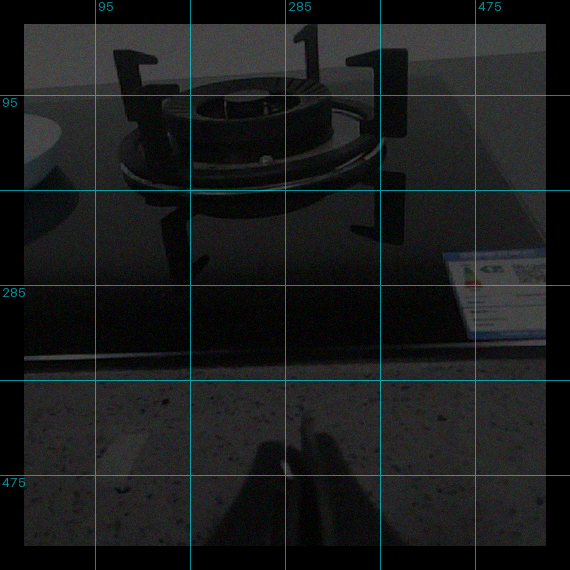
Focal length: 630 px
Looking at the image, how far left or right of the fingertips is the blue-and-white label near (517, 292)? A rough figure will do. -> 86mm to the right
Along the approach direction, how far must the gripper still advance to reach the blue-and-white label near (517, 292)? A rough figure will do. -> 136mm
